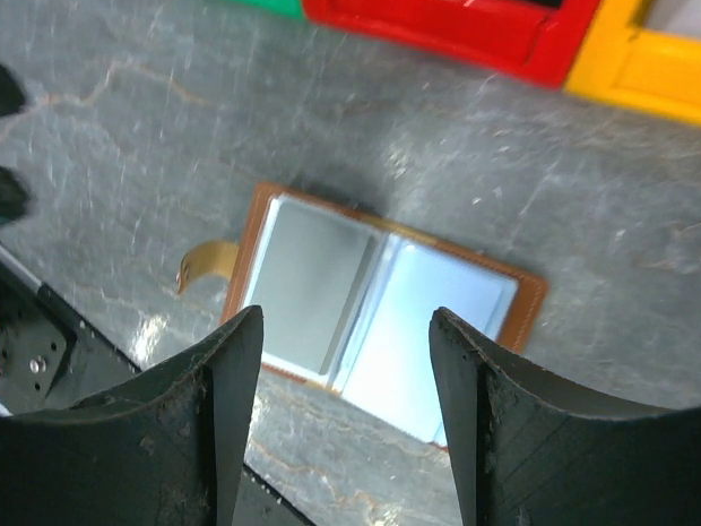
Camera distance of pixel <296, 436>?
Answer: 0.272 m
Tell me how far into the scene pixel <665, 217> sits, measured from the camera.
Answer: 0.194 m
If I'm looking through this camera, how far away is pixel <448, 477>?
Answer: 0.242 m
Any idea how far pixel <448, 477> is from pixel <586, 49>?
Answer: 0.215 m
